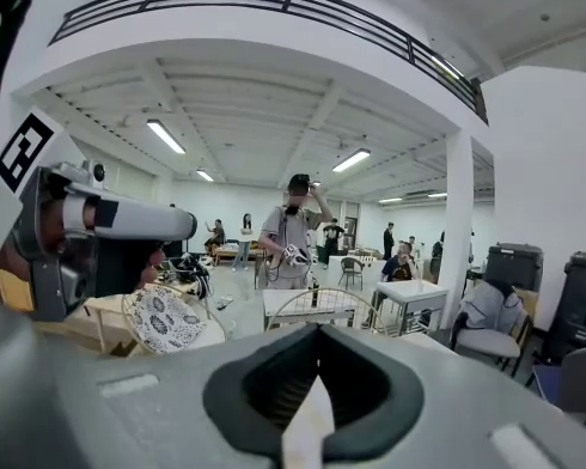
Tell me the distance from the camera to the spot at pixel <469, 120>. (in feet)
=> 4.5 ft
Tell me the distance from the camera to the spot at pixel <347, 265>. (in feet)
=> 13.5 ft
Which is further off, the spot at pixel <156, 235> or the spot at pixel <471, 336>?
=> the spot at pixel <471, 336>
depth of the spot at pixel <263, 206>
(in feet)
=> 18.2 ft
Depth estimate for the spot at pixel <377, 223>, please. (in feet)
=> 17.8 ft
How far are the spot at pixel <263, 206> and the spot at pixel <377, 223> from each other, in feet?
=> 12.1 ft
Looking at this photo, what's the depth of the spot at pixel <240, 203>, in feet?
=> 17.9 ft
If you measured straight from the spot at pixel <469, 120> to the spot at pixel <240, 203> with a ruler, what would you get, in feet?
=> 18.3 ft
